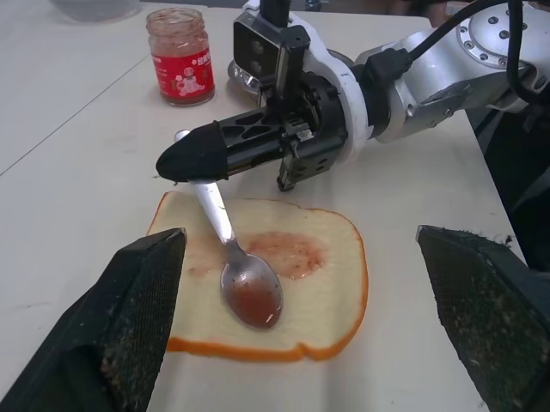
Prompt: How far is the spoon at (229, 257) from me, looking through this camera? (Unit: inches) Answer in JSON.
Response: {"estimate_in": 7.7}

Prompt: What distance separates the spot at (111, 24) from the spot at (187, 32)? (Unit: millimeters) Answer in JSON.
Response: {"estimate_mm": 305}

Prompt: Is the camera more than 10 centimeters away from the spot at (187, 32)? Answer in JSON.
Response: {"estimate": true}

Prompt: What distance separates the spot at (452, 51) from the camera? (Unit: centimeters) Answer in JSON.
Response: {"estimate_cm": 20.4}

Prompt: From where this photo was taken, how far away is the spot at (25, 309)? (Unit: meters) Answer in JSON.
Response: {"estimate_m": 0.189}

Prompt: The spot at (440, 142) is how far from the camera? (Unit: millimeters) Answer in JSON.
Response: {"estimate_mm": 306}

